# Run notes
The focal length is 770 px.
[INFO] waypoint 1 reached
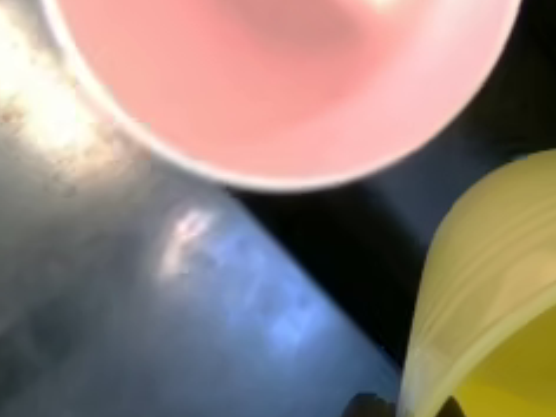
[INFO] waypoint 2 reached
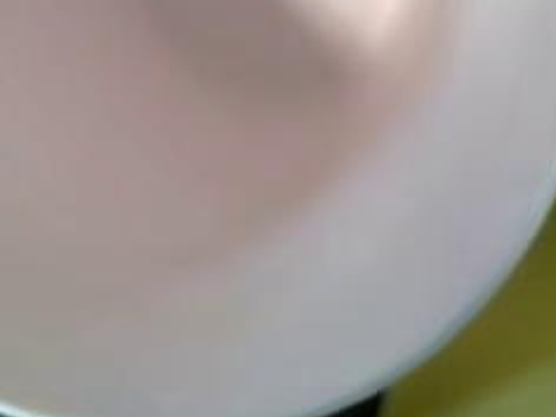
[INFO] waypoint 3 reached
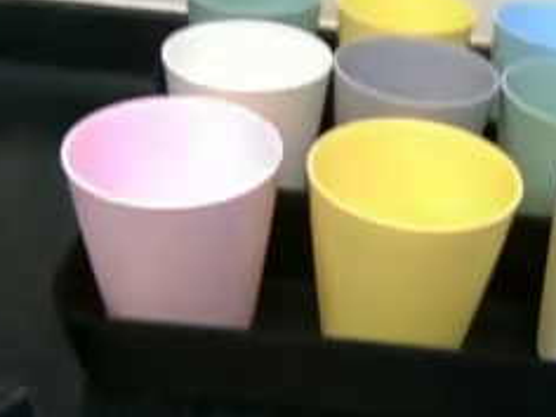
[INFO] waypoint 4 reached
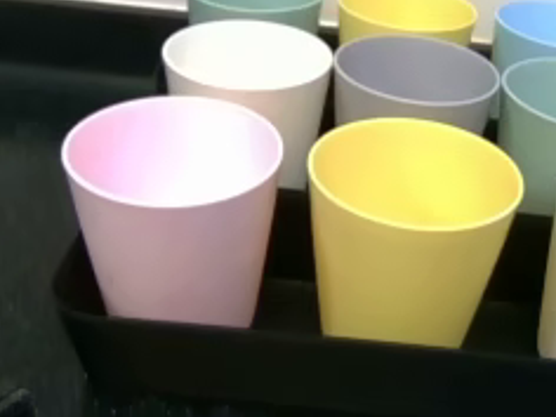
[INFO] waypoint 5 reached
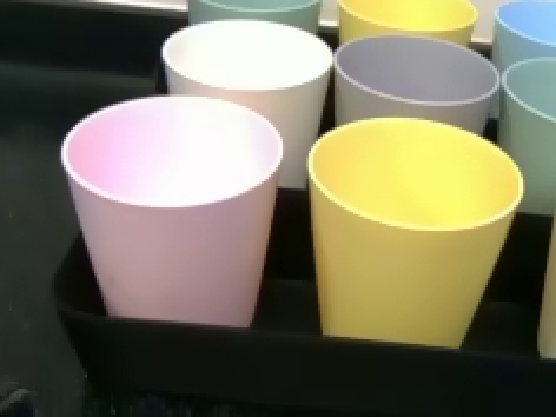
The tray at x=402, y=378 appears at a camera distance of 0.265 m.
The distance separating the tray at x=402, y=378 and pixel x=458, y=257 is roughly 0.050 m.
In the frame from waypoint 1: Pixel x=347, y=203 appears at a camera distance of 0.213 m.
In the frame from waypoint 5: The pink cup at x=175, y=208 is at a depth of 0.243 m.
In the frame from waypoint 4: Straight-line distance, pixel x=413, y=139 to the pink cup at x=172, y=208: 0.101 m.
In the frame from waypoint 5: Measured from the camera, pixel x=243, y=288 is 0.281 m away.
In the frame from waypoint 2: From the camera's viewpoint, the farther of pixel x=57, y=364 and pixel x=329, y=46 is pixel x=329, y=46.
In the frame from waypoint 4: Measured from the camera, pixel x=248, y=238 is 0.265 m away.
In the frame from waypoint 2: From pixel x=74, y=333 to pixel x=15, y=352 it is 0.006 m.
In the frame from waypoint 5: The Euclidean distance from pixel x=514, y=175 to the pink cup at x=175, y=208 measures 0.117 m.
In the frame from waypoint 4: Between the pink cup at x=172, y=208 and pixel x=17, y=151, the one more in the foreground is the pink cup at x=172, y=208.
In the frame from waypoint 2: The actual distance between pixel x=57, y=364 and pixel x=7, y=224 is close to 0.020 m.
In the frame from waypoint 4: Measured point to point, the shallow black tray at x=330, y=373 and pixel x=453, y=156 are 0.094 m apart.
